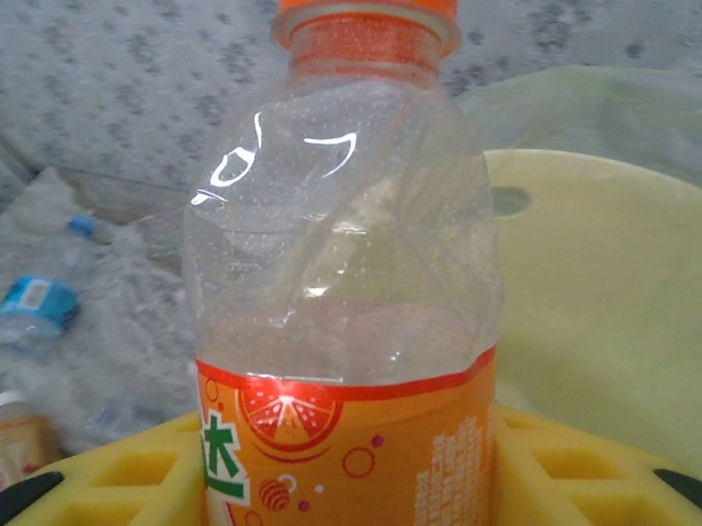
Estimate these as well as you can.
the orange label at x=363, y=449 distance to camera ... 56 mm
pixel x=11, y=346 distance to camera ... 537 mm
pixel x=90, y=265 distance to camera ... 598 mm
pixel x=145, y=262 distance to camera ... 592 mm
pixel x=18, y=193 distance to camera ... 729 mm
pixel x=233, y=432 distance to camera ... 58 mm
